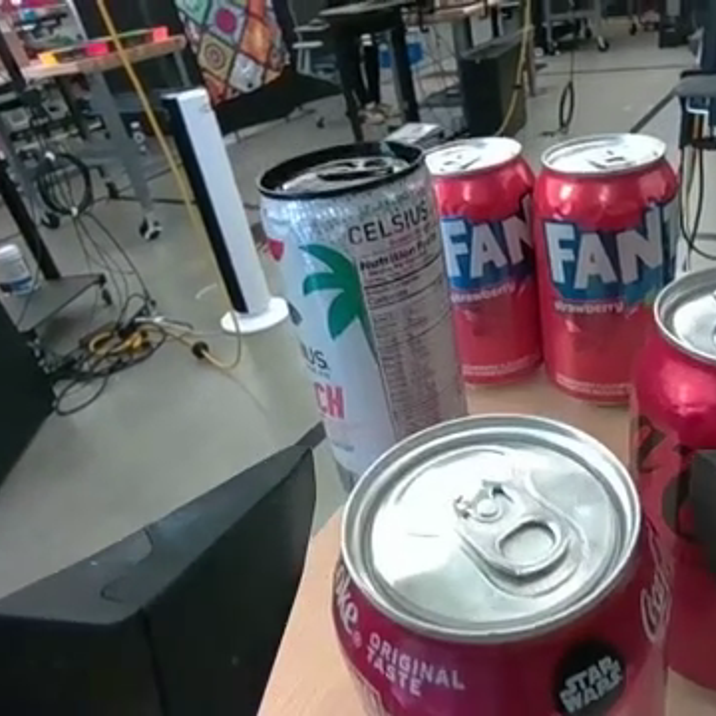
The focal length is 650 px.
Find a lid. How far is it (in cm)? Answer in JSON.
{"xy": [490, 524], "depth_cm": 11.6}
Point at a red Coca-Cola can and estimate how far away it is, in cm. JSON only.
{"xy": [504, 577], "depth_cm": 10.6}
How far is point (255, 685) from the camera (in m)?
0.083
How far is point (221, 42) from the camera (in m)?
4.986
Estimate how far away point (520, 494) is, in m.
0.121
